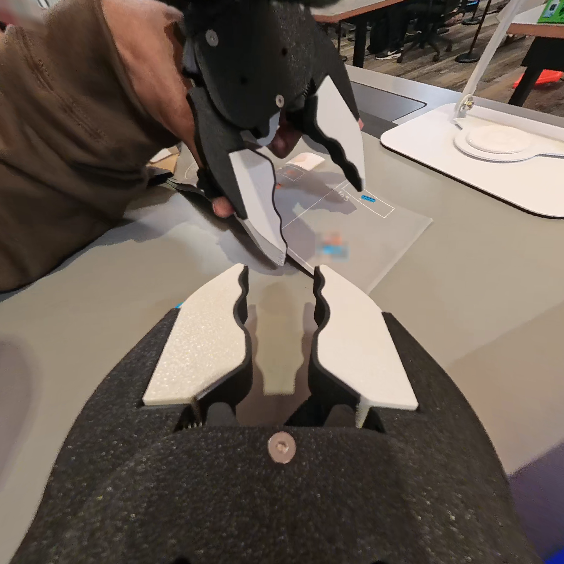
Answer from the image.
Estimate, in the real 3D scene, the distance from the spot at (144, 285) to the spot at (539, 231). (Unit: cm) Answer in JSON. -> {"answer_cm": 36.5}
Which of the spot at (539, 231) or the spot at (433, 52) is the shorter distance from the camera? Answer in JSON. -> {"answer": "spot at (539, 231)"}
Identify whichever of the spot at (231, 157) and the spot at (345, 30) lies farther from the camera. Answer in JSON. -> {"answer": "spot at (345, 30)"}
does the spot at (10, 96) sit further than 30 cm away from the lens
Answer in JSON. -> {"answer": false}
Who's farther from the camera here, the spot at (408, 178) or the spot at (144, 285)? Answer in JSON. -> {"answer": "spot at (408, 178)"}
